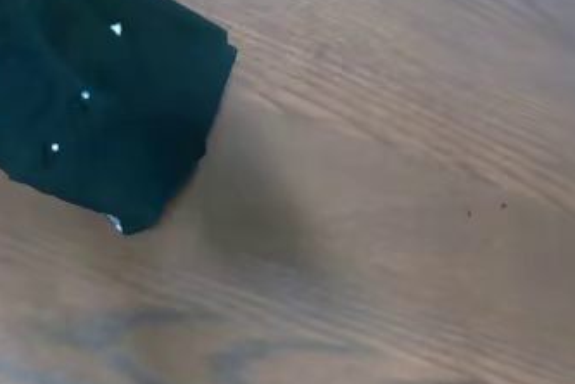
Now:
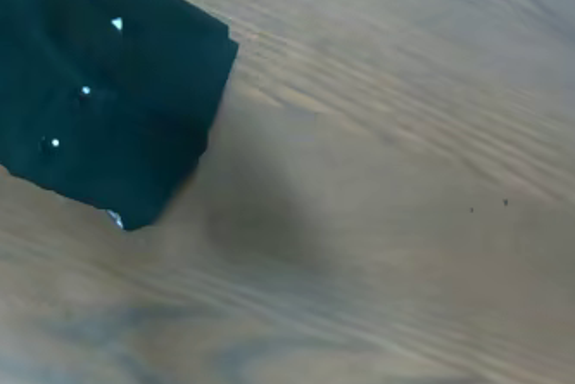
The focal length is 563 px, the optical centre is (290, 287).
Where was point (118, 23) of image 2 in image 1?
[117, 28]
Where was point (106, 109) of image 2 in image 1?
[105, 114]
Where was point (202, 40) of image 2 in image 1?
[201, 45]
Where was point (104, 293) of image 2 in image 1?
[103, 296]
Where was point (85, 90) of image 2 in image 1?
[84, 95]
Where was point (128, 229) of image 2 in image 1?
[127, 233]
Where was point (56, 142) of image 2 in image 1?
[55, 147]
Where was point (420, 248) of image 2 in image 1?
[418, 251]
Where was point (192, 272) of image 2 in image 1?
[191, 276]
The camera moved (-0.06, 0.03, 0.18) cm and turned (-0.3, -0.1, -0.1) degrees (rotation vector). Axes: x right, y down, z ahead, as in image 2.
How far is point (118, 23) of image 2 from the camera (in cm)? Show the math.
In image 1: (117, 28)
Lens distortion: small
Corrected for the turn = (117, 28) rotated by (0.3, 0.1, 0.1) degrees = (118, 24)
Shift in y = 24 - 23 = 1 px, too small to triangulate
Depth ≈ 38.9 cm
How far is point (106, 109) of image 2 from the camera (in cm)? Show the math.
In image 1: (105, 114)
Lens distortion: small
Corrected for the turn = (105, 114) rotated by (0.3, 0.1, 0.1) degrees = (106, 111)
Shift in y = 111 - 109 = 2 px, too small to triangulate
Depth ≈ 35.4 cm
